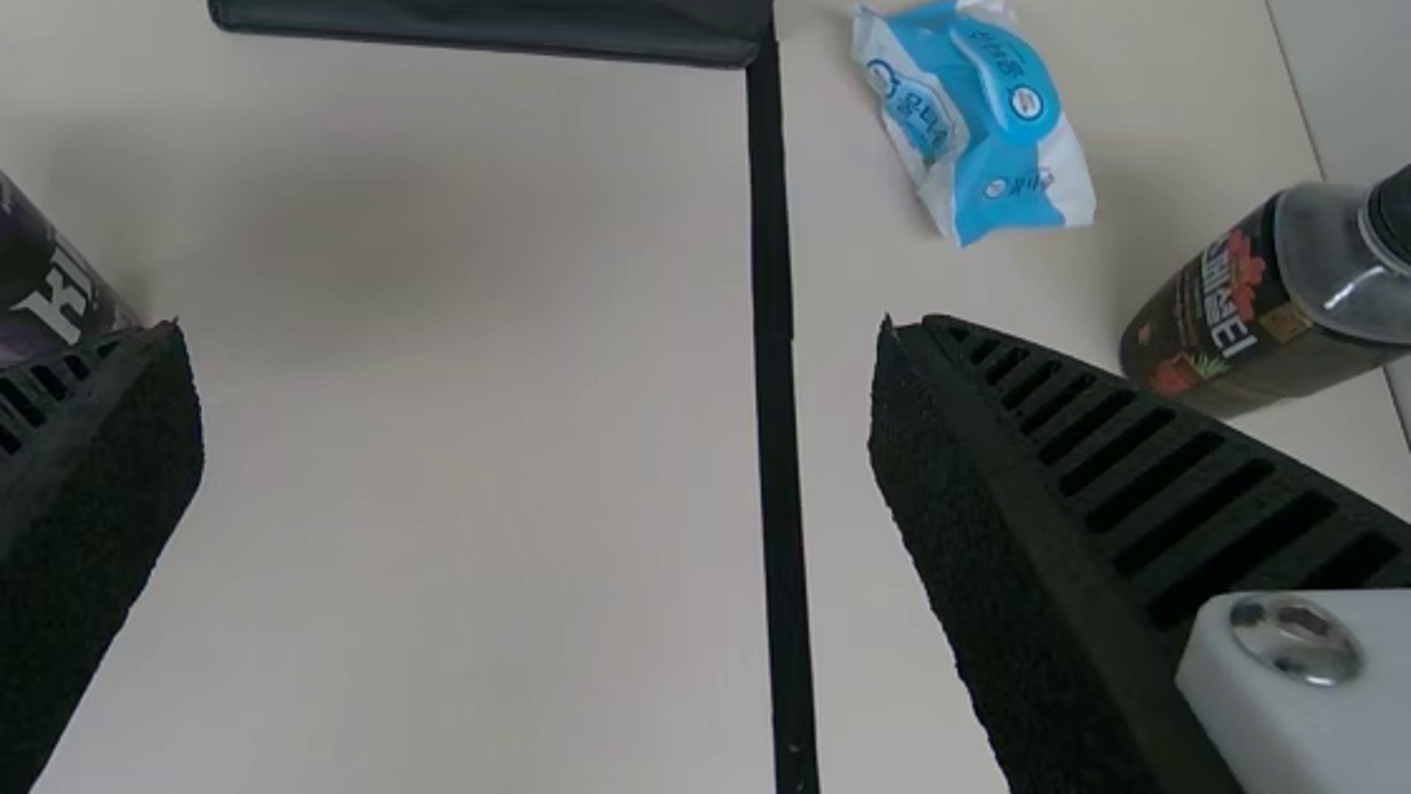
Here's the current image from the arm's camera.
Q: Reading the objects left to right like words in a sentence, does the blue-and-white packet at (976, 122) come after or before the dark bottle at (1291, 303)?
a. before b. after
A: a.
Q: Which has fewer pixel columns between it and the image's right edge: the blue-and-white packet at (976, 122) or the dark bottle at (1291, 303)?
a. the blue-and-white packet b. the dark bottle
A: b.
